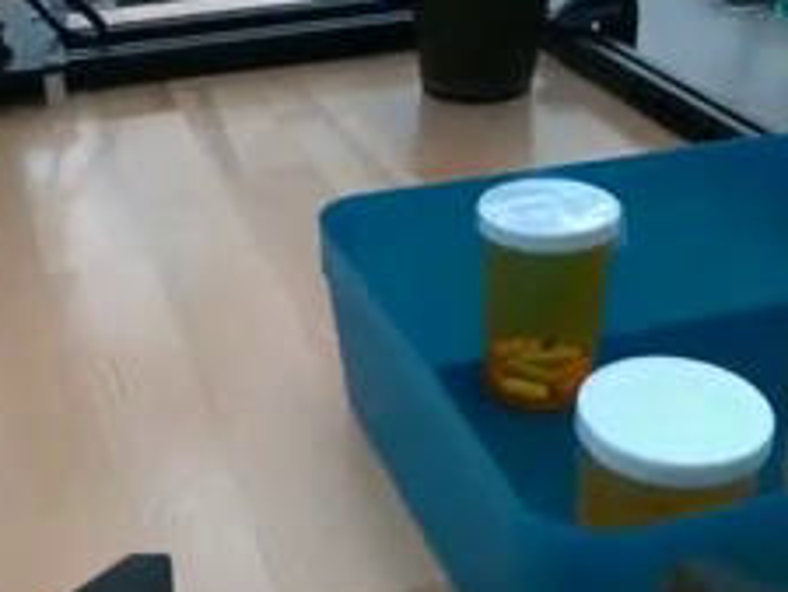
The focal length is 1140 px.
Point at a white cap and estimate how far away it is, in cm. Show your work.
Position in the image: (674, 422)
Opposite edges: (576, 423), (772, 423)
Apparent span = 772 - 576 = 196 px
Physical span ≈ 4.3 cm
Depth = focal length · physical span / apparent span = 1140 · 4.3 / 196 = 25.0 cm
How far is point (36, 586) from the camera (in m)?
0.315
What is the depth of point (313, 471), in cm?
35.6
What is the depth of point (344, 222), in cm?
37.2
